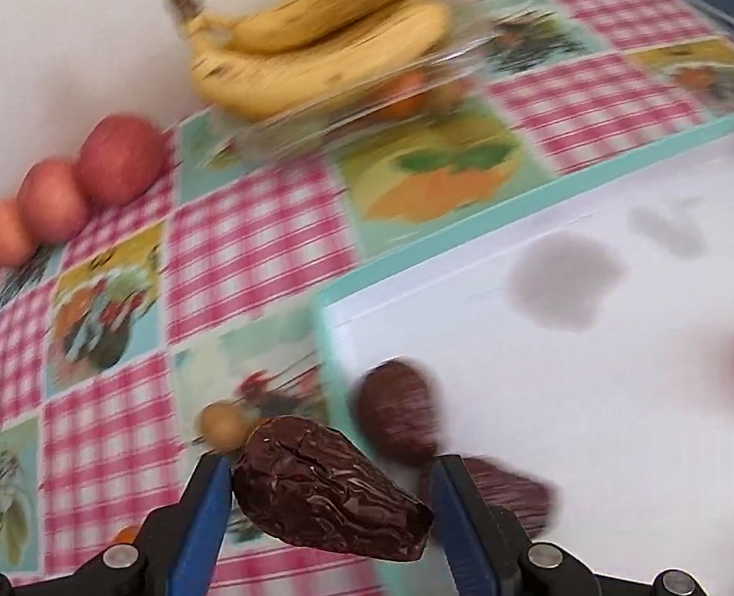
point <479, 284> distance from lens (centimeters): 22.2
point <35, 266> observed depth (centimeters): 37.2
nearest to cam (point <246, 85>|point <451, 495>): point <451, 495>
sensor-to-point <650, 218> distance (centimeters): 21.1
3D distance between point <479, 284> and point <589, 73> (centimeters): 19.9
estimated 3D distance, point <650, 218> to point <451, 495> (centimeters): 19.2
